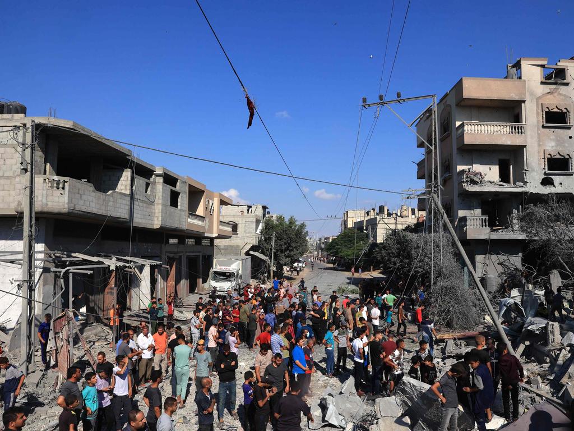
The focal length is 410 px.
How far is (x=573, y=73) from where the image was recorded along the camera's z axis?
25250mm

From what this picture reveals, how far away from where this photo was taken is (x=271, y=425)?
25.6ft

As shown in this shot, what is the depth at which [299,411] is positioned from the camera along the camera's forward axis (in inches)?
224

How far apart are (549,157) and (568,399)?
22806mm

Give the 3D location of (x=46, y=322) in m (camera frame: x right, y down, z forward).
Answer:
(-6.67, 2.98, 11.40)

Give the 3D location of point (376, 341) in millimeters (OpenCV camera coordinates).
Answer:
(1973, 2760, 9000)

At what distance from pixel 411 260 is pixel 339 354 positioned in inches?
614

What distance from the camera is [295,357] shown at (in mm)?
8453

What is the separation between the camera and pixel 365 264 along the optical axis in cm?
5862

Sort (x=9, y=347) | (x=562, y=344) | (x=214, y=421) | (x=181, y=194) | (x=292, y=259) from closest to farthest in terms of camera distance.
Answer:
(x=214, y=421)
(x=562, y=344)
(x=9, y=347)
(x=181, y=194)
(x=292, y=259)

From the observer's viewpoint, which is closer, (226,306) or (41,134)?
(41,134)

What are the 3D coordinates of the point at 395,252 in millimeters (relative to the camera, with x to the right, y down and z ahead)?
(7359, 2491, 27844)

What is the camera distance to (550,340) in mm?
10734

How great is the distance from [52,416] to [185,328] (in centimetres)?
776

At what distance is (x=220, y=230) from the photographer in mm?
30094

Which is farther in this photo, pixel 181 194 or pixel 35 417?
pixel 181 194

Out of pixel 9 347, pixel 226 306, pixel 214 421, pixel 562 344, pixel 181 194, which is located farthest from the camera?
pixel 181 194

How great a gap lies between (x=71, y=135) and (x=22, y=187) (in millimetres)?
2218

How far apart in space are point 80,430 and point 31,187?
22.3 ft

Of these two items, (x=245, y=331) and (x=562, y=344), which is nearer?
(x=562, y=344)

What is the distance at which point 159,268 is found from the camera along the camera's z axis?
74.0 ft

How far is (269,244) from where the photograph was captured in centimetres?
4044

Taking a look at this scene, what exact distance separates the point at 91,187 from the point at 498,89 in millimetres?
23246
